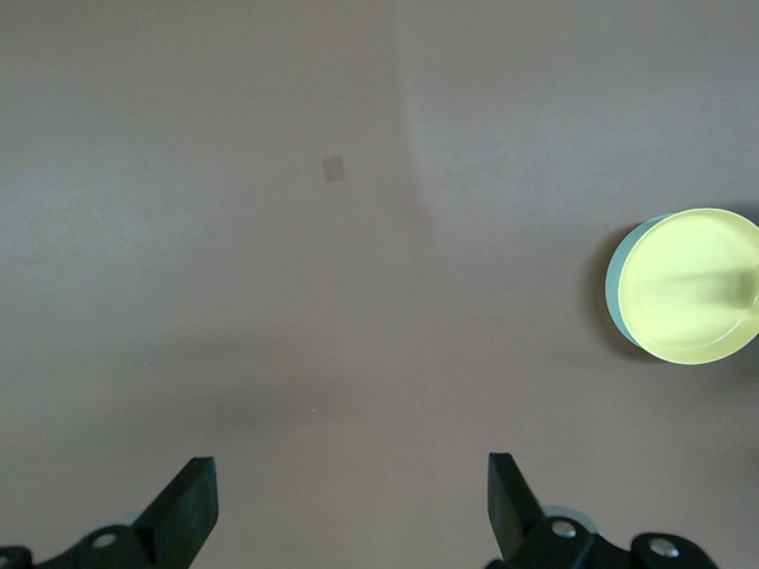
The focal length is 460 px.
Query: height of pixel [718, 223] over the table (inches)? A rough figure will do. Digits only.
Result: 1
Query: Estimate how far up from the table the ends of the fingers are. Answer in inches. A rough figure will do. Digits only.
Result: 16
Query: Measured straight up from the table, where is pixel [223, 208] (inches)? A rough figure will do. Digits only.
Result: 0
